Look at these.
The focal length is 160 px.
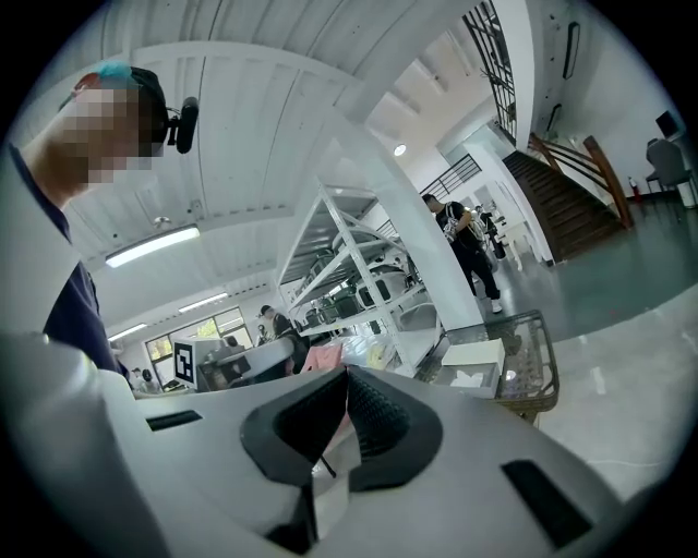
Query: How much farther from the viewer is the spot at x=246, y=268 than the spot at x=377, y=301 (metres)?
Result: About 2.48 m further away.
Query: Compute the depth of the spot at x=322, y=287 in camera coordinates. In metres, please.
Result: About 1.84 m from the camera.
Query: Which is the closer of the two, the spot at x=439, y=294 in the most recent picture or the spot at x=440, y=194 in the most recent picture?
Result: Looks like the spot at x=439, y=294 in the most recent picture.
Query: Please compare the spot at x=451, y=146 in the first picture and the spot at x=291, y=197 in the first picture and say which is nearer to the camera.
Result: The spot at x=291, y=197 in the first picture is in front.
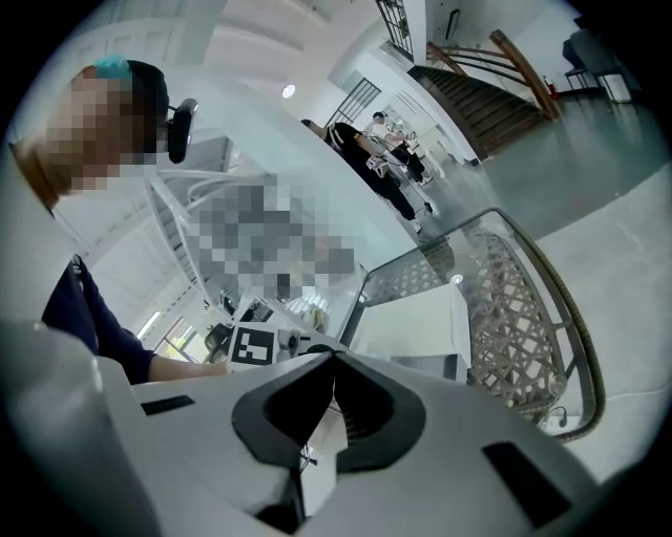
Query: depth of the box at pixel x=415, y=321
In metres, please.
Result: 0.29 m.
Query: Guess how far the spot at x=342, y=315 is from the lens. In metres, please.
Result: Depth: 0.80 m.
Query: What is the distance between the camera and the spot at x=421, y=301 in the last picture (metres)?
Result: I'd estimate 0.31 m.
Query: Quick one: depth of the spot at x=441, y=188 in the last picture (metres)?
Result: Maybe 1.85 m.
